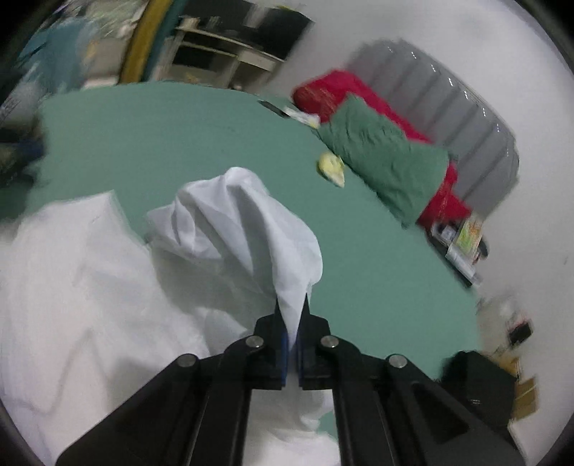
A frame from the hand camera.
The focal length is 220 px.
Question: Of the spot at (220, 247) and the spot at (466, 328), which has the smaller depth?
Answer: spot at (220, 247)

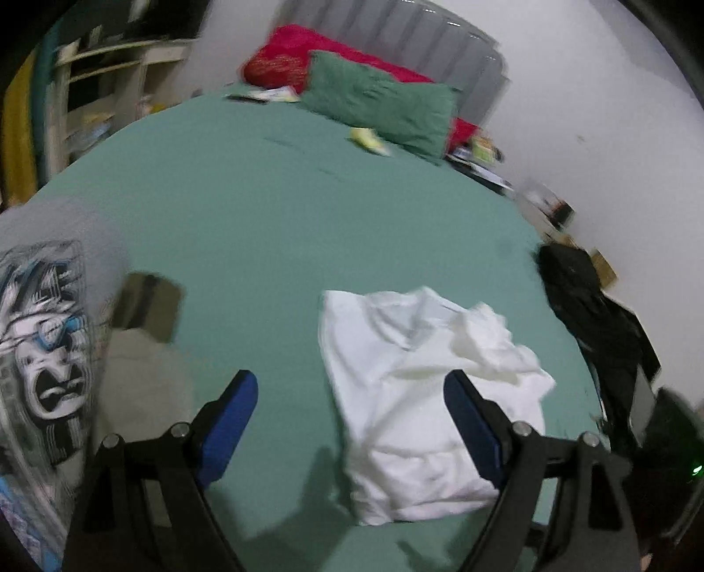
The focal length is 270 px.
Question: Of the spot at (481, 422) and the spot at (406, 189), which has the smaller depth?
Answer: spot at (481, 422)

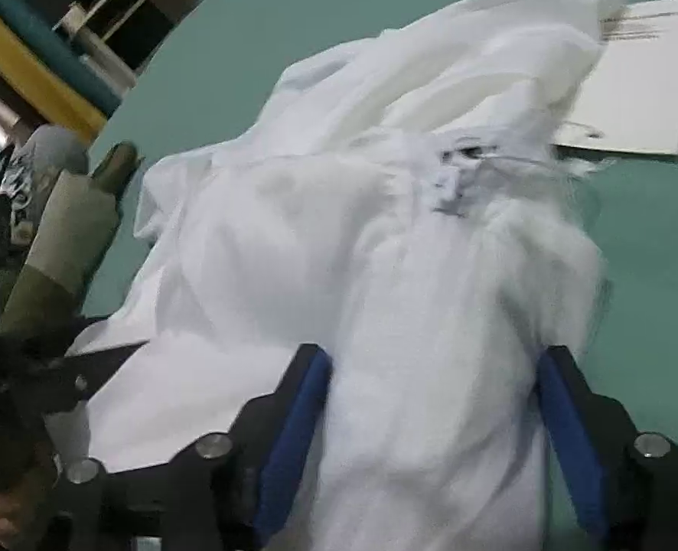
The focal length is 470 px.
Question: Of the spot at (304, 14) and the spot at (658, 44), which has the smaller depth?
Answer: spot at (658, 44)

